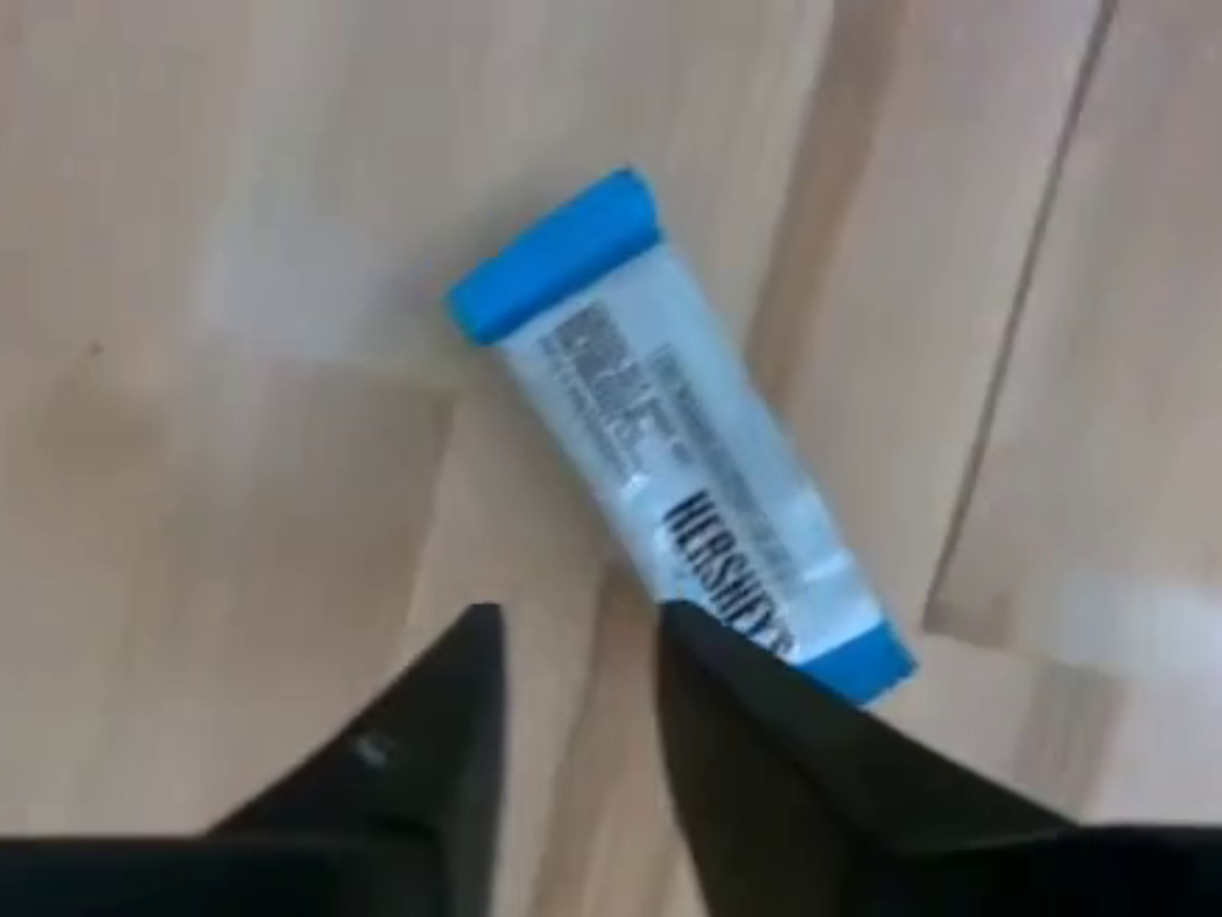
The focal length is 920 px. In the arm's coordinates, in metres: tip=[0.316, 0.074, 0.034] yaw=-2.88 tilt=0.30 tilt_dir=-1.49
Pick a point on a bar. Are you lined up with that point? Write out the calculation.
Bar: at (680, 468)
Where the gripper would land: (566, 594)
Gap right in the image: about 0.016 m
Gap up in the image: about 0.022 m
Image right, in the arm's axes = (cos(yaw), sin(yaw)) = (cos(-2.88), sin(-2.88)) = (-0.966, -0.259)
Image up, in the arm's axes = (-sin(yaw), cos(yaw)) = (0.259, -0.966)
Move = gap right * image right + gap up * image up = 0.016 * (-0.966, -0.259) + 0.022 * (0.259, -0.966) = (-0.010, -0.025) m
Target = tip + move = (0.316, 0.074) + (-0.010, -0.025) = (0.306, 0.049) m
Distance to move = sqrt((-0.010)^2 + (-0.025)^2) = 0.027 m
Lined up (within 0.02 m)? 0.027 >= 0.02, so no
